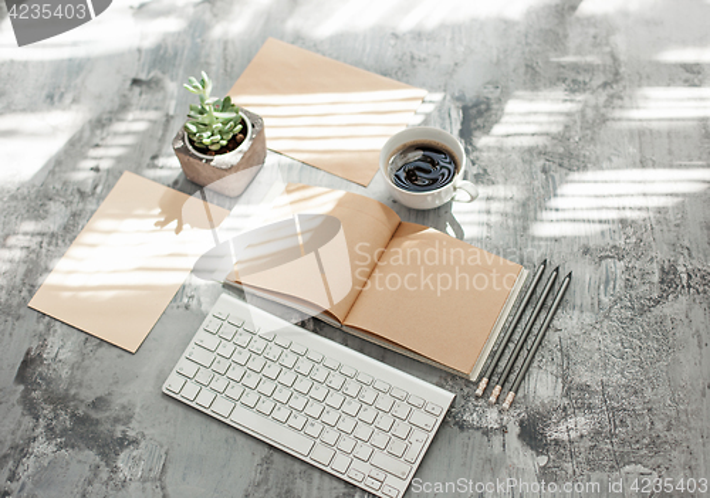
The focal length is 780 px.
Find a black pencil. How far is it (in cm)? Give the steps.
Position in the image: (537, 342)
Edge pixels: (504, 409), (571, 273)
Size in the image = sqrt((571 - 504)^2 + (409 - 273)^2) = 152 px
Physical size ≈ 16.4 cm
Depth = focal length * physical size / size in the image = 780 * 16.4 / 152 = 84.2 cm
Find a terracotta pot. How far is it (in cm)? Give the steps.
Position in the image: (225, 163)
Edge pixels: (183, 172), (264, 148)
Size in the image = sqrt((264 - 183)^2 + (172 - 148)^2) = 84 px
Physical size ≈ 9.9 cm
Depth = focal length * physical size / size in the image = 780 * 9.9 / 84 = 91.9 cm
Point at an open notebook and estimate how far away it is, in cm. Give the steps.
Position in the image: (379, 277)
Edge pixels: (254, 231), (504, 319)
Size in the image = sqrt((504 - 254)^2 + (319 - 231)^2) = 265 px
Physical size ≈ 30.1 cm
Depth = focal length * physical size / size in the image = 780 * 30.1 / 265 = 88.6 cm
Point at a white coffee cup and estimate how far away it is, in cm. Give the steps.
Position in the image: (429, 195)
Edge pixels: (389, 139), (469, 202)
Size in the image = sqrt((469 - 389)^2 + (202 - 139)^2) = 102 px
Physical size ≈ 11.8 cm
Depth = focal length * physical size / size in the image = 780 * 11.8 / 102 = 90.2 cm
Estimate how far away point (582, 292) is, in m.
0.88
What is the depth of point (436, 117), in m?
0.99
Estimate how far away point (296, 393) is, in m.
0.84
